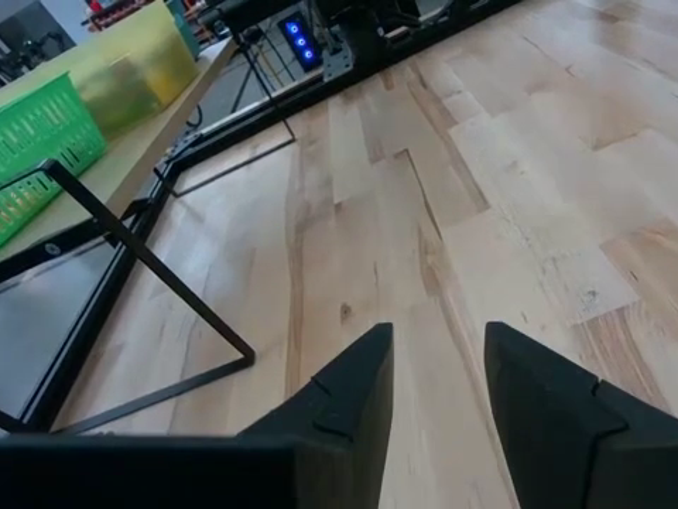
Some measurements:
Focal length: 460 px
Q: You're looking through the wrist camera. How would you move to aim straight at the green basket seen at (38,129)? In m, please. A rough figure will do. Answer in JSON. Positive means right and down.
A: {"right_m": -0.22, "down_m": -0.04}
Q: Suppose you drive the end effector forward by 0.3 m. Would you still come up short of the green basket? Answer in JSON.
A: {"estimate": false}
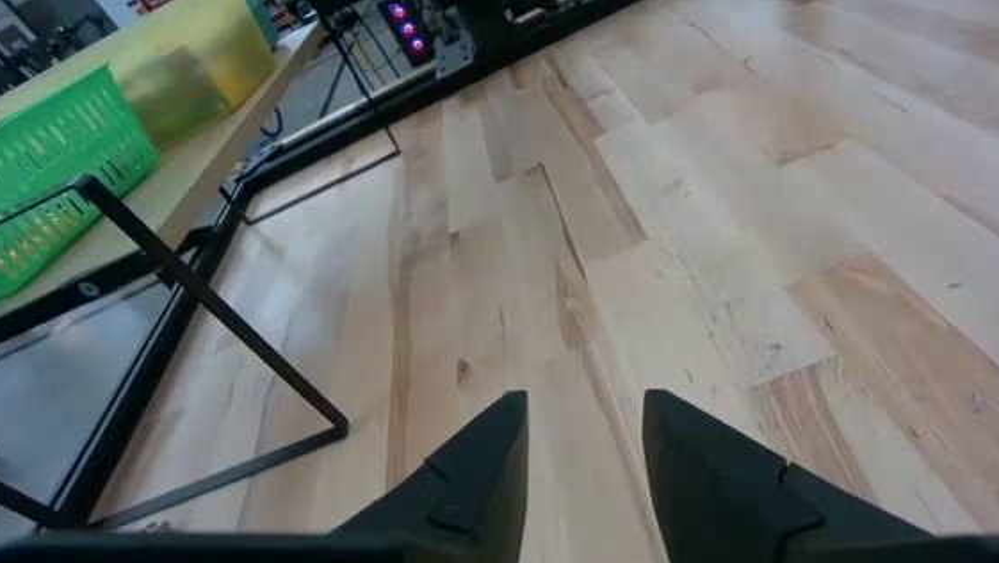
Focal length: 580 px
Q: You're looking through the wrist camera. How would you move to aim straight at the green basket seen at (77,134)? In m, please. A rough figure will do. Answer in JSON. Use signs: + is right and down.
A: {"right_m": -0.23, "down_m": -0.04}
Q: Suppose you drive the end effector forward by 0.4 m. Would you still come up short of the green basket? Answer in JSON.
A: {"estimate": false}
